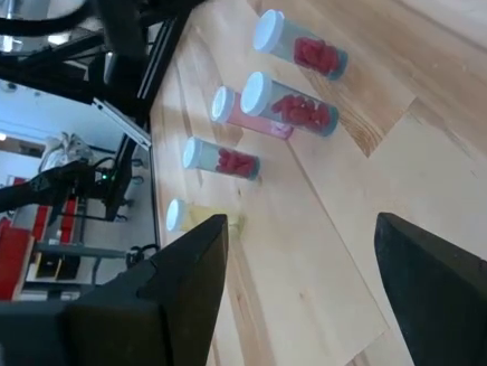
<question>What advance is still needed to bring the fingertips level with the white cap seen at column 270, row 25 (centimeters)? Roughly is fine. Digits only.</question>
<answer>13</answer>
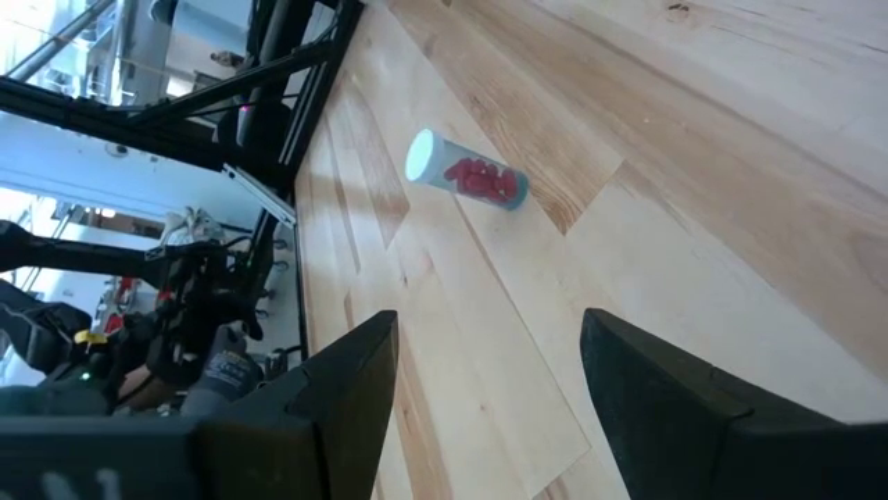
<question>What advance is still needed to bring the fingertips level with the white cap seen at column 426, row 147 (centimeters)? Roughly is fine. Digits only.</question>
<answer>11</answer>
